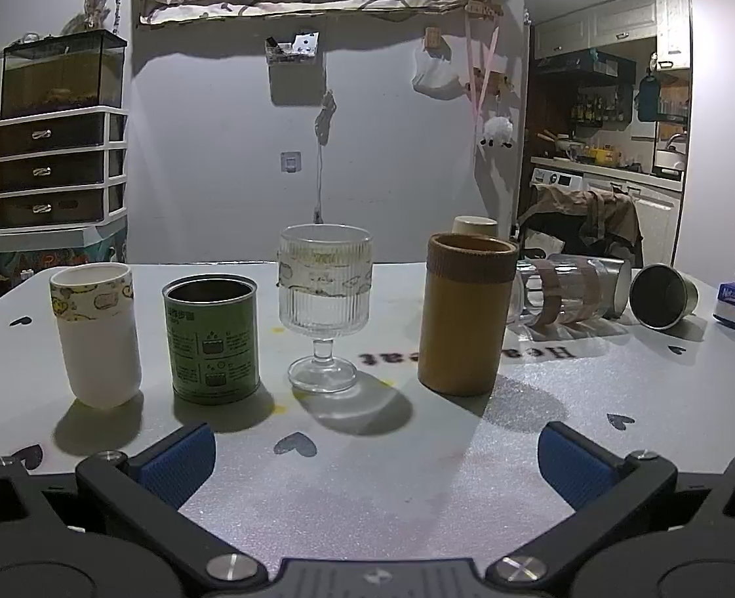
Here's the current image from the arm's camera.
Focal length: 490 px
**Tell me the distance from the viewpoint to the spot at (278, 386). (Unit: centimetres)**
38.7 centimetres

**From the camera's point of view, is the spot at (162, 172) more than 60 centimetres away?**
yes

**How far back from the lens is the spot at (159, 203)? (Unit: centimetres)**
124.5 centimetres

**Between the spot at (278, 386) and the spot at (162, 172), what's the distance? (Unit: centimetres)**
105.1 centimetres

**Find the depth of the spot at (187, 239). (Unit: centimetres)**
128.7 centimetres

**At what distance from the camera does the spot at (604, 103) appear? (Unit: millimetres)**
3003 millimetres

